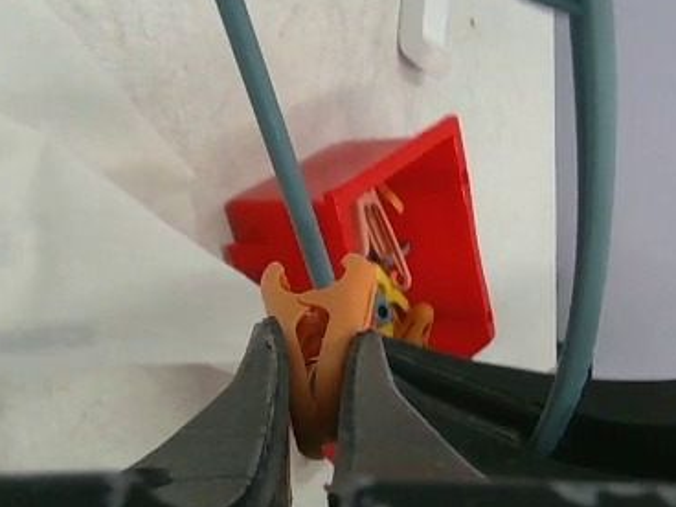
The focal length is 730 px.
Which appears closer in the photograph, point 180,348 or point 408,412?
point 408,412

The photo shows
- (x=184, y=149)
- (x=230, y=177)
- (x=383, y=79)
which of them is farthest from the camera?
(x=383, y=79)

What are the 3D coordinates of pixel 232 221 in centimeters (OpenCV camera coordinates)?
(-5.3, -1.6, 36.6)

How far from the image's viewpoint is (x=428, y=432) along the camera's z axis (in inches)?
3.51

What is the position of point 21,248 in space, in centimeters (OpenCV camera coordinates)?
(-12.3, -0.2, 28.3)

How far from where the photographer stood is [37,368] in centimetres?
29.0

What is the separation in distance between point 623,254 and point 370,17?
1.438 feet

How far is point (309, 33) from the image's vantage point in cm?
41.0

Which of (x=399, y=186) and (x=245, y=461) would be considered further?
(x=399, y=186)

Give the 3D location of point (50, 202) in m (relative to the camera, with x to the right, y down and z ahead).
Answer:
(-0.115, -0.020, 0.292)

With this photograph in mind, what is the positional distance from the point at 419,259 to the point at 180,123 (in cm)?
16.5

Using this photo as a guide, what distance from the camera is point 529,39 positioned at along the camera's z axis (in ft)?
2.11

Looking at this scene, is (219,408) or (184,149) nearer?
(219,408)

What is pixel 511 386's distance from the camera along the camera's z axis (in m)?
0.20

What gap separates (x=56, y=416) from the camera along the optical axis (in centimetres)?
29.7

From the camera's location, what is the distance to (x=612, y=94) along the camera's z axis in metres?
0.13

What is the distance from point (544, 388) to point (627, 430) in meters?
0.03

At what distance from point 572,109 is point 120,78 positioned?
1.817ft

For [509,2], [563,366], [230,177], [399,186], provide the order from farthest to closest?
1. [509,2]
2. [399,186]
3. [230,177]
4. [563,366]

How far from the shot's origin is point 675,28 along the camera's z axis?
69.4 centimetres

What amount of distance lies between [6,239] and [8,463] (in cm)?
8.7

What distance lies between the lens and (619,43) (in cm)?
72.7

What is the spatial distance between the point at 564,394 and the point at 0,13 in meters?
0.24
